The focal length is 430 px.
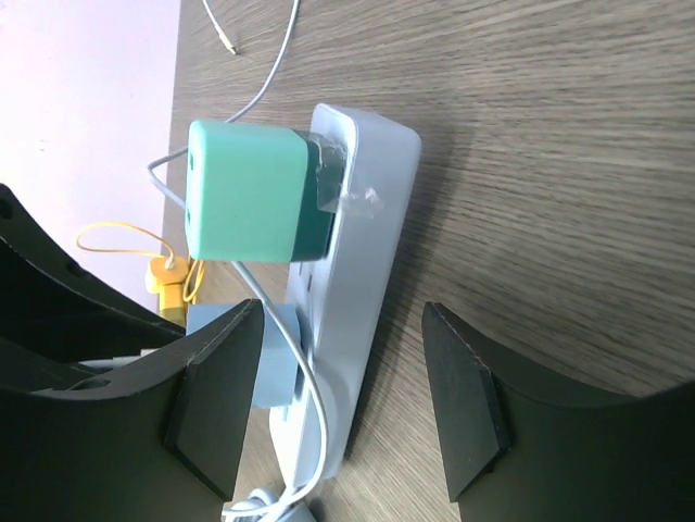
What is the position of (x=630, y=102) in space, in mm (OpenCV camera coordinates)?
(72, -40, 108)

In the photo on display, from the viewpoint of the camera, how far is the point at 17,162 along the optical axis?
614 mm

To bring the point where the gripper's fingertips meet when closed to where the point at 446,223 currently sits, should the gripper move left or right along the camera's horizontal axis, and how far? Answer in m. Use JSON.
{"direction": "right", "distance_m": 0.040}

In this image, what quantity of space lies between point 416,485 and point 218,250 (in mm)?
123

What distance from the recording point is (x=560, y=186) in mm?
123

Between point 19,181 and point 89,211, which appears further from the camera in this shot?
point 89,211

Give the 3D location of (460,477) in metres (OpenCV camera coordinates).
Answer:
(0.026, 0.050, 0.098)

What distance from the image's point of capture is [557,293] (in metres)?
0.12

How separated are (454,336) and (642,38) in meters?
0.09

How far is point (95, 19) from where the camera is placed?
60.7cm

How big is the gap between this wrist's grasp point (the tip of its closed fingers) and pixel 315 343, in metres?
0.02

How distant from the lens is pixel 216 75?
17.22 inches

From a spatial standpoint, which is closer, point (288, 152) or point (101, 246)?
point (288, 152)

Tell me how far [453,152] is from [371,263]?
5.2 centimetres

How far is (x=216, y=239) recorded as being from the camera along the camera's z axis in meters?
0.13

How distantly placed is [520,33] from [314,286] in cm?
11.0

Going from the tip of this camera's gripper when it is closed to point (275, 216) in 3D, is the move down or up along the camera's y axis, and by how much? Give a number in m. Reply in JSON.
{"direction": "up", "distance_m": 0.031}

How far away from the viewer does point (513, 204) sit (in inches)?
5.37

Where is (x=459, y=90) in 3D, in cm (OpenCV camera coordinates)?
(4.1, -6.3, 15.6)

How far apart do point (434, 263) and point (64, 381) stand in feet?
0.44

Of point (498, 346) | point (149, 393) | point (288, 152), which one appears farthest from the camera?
point (288, 152)

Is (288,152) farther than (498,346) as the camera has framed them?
Yes

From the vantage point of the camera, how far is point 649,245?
4.06 inches

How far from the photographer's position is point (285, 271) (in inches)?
11.11

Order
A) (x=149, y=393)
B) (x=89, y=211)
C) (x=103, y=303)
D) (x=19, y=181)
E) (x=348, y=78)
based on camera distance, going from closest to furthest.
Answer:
(x=149, y=393)
(x=103, y=303)
(x=348, y=78)
(x=19, y=181)
(x=89, y=211)

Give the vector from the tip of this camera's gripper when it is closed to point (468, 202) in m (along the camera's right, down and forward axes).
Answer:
(0.046, -0.039, 0.003)

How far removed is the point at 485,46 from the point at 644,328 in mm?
104
